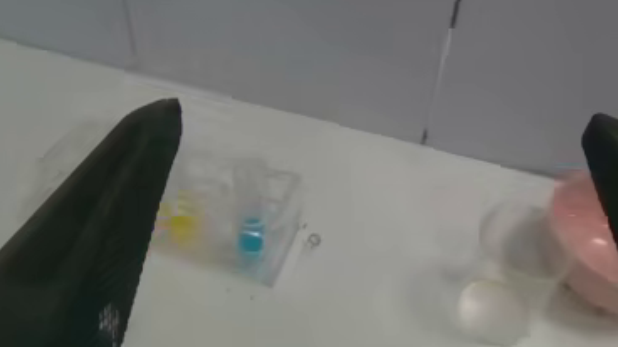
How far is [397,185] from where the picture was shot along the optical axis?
24.58 inches

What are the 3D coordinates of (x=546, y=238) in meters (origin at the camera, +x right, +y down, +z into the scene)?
(0.227, 0.062, 0.512)

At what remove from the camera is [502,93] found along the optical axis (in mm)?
592

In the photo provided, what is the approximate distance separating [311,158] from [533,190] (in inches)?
10.39

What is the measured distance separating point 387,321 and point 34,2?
1.975ft

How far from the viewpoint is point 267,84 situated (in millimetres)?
689

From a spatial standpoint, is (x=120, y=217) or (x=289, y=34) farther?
(x=289, y=34)

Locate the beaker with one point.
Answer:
(508, 280)

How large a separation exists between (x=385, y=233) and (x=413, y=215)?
4.3 centimetres

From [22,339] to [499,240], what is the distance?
557 millimetres

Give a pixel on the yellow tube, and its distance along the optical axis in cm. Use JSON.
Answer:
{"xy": [183, 218], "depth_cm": 52.3}

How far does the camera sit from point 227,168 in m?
0.628

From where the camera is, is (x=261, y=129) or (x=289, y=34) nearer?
(x=289, y=34)

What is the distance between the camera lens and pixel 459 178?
63.6cm

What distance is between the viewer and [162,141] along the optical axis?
119 millimetres

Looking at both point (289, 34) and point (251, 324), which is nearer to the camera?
point (251, 324)

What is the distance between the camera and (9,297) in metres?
0.079

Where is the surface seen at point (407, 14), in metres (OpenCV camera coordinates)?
(0.105, -0.169, 0.566)

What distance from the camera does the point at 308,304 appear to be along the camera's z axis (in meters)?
0.509
